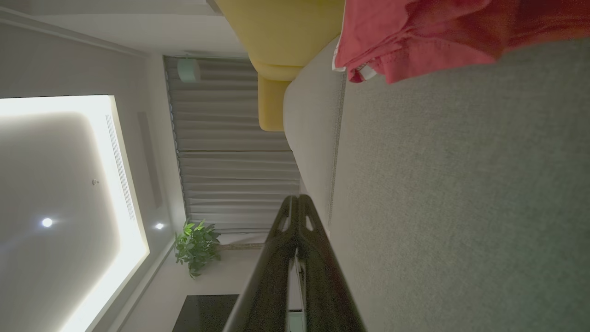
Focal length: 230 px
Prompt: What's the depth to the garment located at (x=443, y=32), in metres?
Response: about 0.093 metres

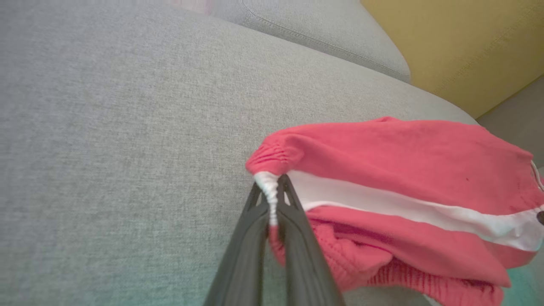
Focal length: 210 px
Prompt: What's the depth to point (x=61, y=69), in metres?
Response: about 0.129 metres

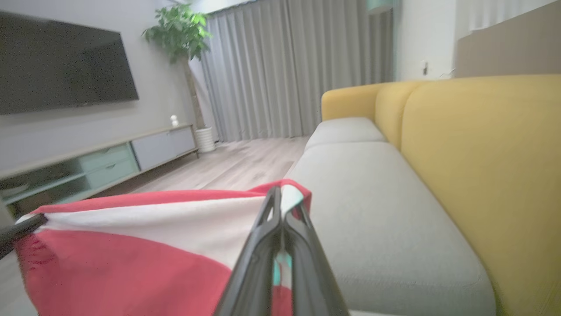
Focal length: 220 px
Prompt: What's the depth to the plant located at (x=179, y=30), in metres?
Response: about 2.669 metres

